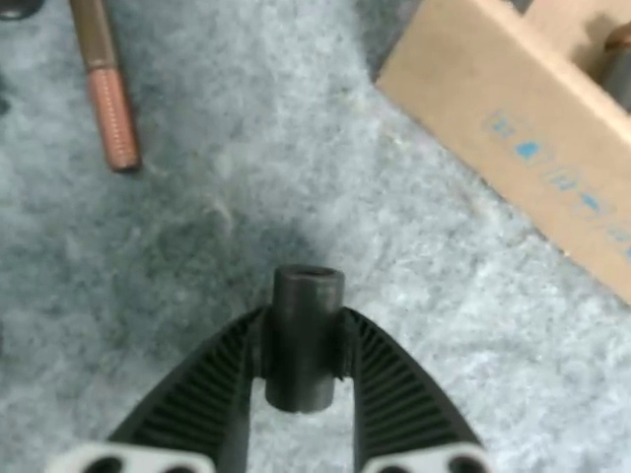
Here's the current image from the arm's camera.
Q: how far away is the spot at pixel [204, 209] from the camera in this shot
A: 12.8cm
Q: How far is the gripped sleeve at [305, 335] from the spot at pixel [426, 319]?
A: 4.5cm
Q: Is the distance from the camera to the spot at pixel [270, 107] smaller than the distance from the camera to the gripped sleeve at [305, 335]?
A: no
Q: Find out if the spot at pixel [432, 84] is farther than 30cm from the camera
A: no
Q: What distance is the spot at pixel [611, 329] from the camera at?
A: 14.7cm
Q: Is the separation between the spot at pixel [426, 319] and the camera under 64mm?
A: no
